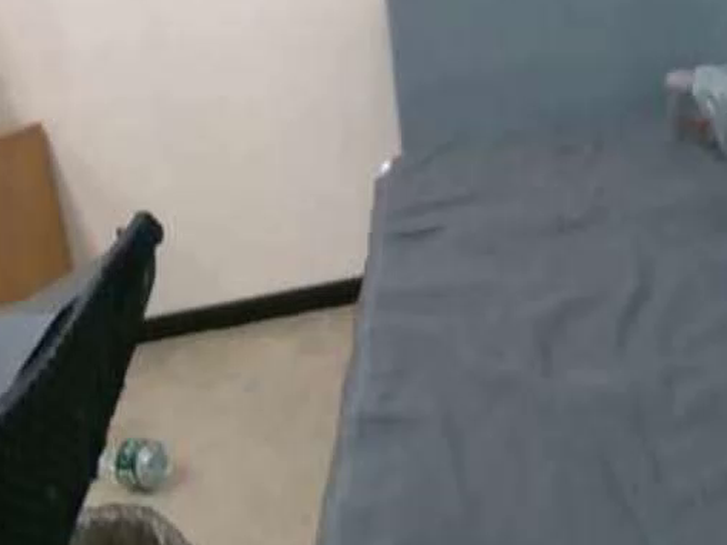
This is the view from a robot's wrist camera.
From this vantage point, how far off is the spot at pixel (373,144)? 1.54m.
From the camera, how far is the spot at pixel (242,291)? Looks like 1.65m.
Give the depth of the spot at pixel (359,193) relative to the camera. Around 1.58m.
